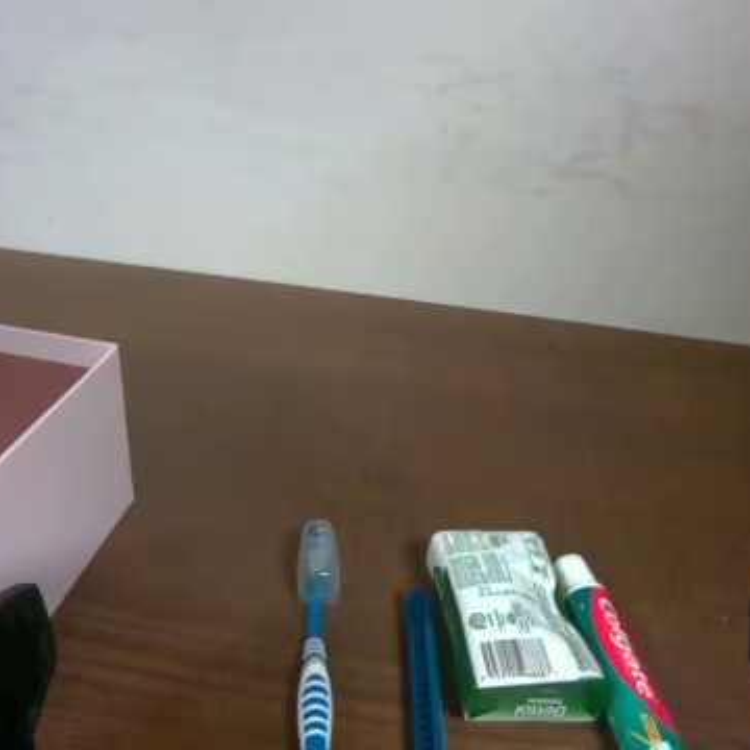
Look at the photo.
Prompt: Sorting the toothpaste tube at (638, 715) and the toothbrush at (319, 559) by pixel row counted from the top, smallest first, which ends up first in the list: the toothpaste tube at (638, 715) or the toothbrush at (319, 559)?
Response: the toothbrush

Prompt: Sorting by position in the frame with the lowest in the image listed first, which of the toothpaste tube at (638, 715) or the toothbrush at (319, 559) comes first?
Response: the toothpaste tube

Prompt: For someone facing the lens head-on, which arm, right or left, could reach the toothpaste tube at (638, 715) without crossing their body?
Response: left

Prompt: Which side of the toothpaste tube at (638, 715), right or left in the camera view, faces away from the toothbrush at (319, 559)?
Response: right

